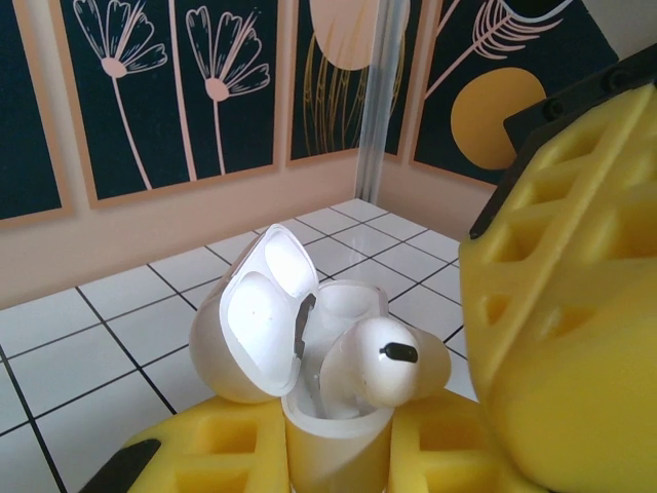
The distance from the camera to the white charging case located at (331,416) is 7.2 centimetres.
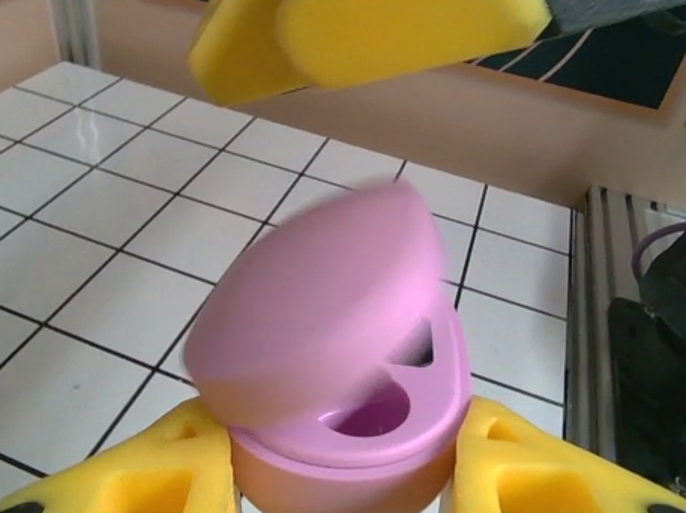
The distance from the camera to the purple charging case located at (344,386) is 7.7 centimetres.
